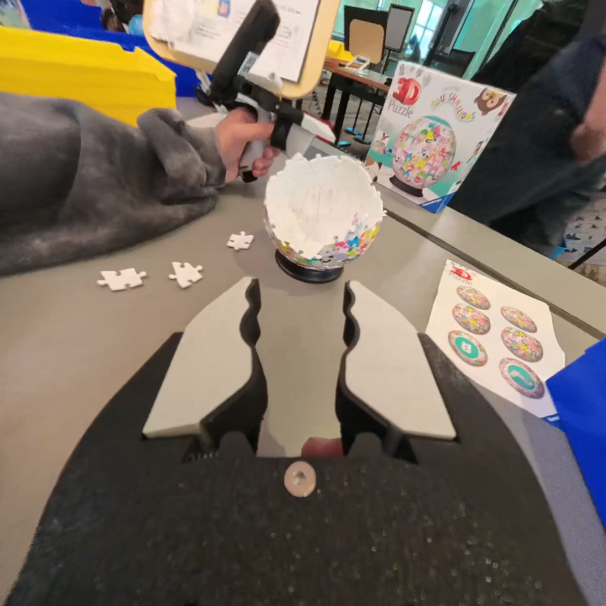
Operator: checking depth order, the point at (403,389) or the point at (67,51) nearer the camera?
Robot: point at (403,389)
Operator: Compute the depth of the point at (583,60) in camera coordinates. Use inches. Digits only.
Robot: 23.4
Operator: Need depth of the point at (574,139) from the camera. Use inches. Digits only.
Robot: 24.1
Operator: How far apart, point to point, are the point at (583,60) and the point at (72,326), in inches? Digits only.
Robot: 43.4
